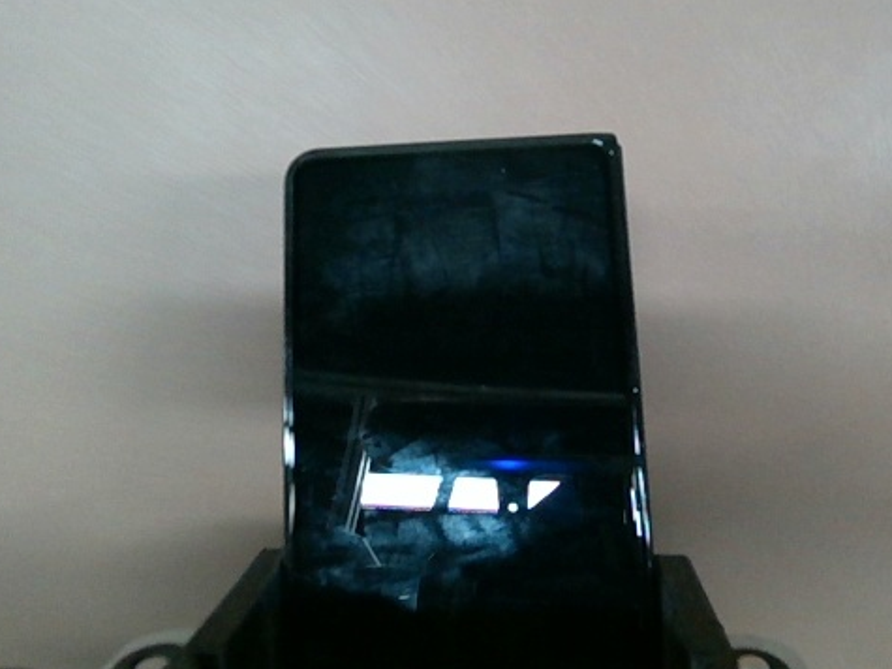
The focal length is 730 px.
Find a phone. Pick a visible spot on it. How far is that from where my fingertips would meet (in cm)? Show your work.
Where the fingertips would meet: pixel (474, 580), depth ≈ 16.4 cm
Phone: pixel (474, 596), depth ≈ 13.0 cm
Forward = object depth - fingertip depth = 13.0 - 16.4 = -3.4 cm
Right of the fingertips ≈ 0.2 cm
Down from the fingertips ≈ -1.0 cm
Distance = √(forward² + right² + down²) = √((-3.4)² + 0.2² + (-1.0)²) = 3.5 cm
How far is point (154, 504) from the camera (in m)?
0.20
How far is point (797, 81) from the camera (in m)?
0.21
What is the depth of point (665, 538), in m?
0.23
